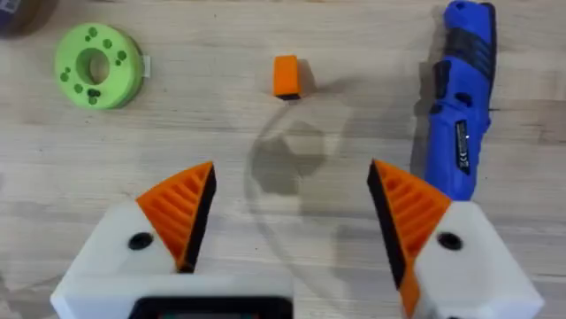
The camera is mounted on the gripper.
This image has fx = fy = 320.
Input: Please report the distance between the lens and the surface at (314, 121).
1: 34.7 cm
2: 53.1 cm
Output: 1
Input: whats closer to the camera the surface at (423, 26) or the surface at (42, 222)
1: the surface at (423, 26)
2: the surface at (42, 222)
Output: 1
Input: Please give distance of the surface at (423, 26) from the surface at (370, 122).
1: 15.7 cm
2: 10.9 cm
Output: 2
